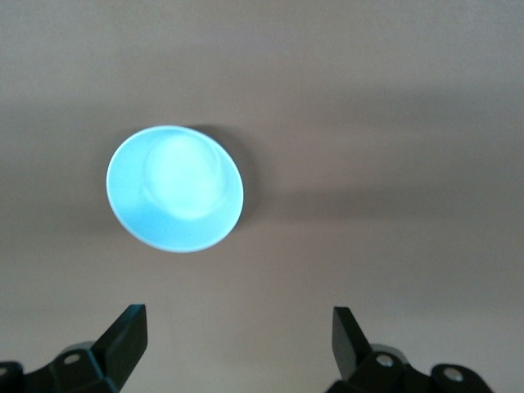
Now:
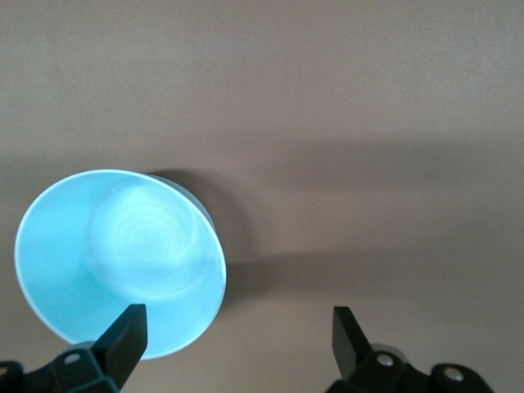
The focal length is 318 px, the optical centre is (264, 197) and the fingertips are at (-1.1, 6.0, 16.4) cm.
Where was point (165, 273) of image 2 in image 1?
[196, 199]
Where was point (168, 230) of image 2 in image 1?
[199, 168]
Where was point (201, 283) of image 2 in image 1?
[223, 206]
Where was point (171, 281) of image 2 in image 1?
[200, 204]
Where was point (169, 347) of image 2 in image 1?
[197, 246]
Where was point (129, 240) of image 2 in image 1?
[172, 175]
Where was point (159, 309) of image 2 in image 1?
[190, 224]
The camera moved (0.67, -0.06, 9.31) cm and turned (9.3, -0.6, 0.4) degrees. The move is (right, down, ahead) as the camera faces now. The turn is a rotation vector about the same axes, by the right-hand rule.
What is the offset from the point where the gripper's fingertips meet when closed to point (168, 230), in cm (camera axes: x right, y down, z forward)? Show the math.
Same point in image 1: (199, 168)
Lens distortion: small
With the camera's turn undone = (199, 168) rotated by (-9.3, 0.6, -0.4) degrees = (203, 220)
Disparity in x = 203 − 168 = 35 px
Pixels from centre = 203 − 264 = -61 px
Depth = (focal length × move right − pixels from centre × move ahead) ÷ disparity = (318 × 0.67 − (-61) × 9.31) ÷ 35 = (213.06 − (-567.91)) ÷ 35 = 780.97 ÷ 35 = 22.3 cm
Right of the camera = (x − centre x) × depth ÷ focal length = (168 − 264) × 22.3 ÷ 318 = -6.7 cm
Down from the camera = (y − centre y) × depth ÷ focal length = (230 − 197) × 22.3 ÷ 318 = 2.3 cm
From the fingertips = (right, down, depth) − fingertips = (-6.7, 2.3, 22.3) − (-1.1, 6.0, 16.4) = (-5.6, -3.7, 5.9) cm
Between the fingers? no
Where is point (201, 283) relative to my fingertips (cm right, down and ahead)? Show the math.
Same point in image 1: (223, 206)
Lens distortion: small
With the camera's turn undone = (223, 206) rotated by (-9.3, 0.6, -0.4) degrees = (226, 259)
Disparity in x = 226 − 201 = 25 px
Pixels from centre = 226 − 264 = -38 px
Depth = (focal length × move right − pixels from centre × move ahead) ÷ disparity = (318 × 0.67 − (-38) × 9.31) ÷ 25 = (213.06 − (-353.78)) ÷ 25 = 566.84 ÷ 25 = 22.7 cm
Right of the camera = (x − centre x) × depth ÷ focal length = (201 − 264) × 22.7 ÷ 318 = -4.5 cm
Down from the camera = (y − centre y) × depth ÷ focal length = (283 − 197) × 22.7 ÷ 318 = 6.1 cm
From the fingertips = (right, down, depth) − fingertips = (-4.5, 6.1, 22.7) − (-1.1, 6.0, 16.4) = (-3.4, 0.1, 6.3) cm
Between the fingers? no
